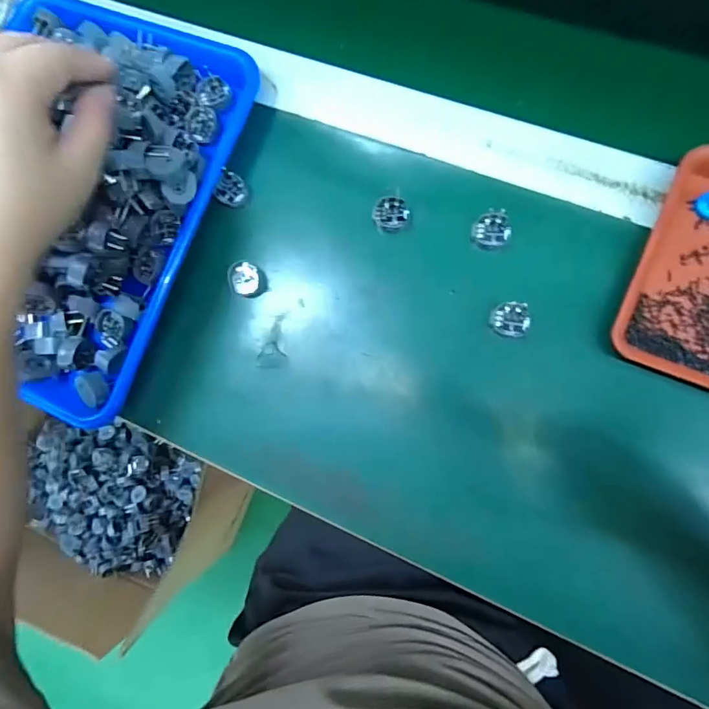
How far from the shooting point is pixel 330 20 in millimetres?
439

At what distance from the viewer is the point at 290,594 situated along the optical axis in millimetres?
456

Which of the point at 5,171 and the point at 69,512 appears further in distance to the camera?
the point at 69,512

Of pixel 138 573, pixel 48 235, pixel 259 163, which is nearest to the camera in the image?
pixel 48 235

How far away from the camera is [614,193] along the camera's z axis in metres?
0.336

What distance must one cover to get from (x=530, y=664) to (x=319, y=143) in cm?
48.3

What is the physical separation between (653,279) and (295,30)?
398 mm

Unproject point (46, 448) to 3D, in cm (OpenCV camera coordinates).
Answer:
(-55.9, 17.1, 81.7)

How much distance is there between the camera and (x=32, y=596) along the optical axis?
3.328 feet

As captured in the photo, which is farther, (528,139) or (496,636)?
(496,636)

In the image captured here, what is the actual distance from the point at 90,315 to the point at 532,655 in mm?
482

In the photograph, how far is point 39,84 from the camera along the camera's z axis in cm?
23.3

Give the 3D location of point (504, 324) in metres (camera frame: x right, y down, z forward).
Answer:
(0.112, -0.022, 0.335)

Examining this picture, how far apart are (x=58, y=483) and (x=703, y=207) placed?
978 millimetres

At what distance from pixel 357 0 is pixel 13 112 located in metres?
0.344

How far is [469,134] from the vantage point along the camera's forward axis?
0.358 meters

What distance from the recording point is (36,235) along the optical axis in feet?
0.852

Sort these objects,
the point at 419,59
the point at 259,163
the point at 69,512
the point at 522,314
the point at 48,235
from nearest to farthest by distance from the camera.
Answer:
1. the point at 48,235
2. the point at 522,314
3. the point at 259,163
4. the point at 419,59
5. the point at 69,512

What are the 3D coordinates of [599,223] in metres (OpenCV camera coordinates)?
(0.184, -0.098, 0.337)

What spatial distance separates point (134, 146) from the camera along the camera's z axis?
33.7cm

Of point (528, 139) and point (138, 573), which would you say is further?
point (138, 573)

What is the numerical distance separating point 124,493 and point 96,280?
56.6cm

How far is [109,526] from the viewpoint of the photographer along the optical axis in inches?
31.71
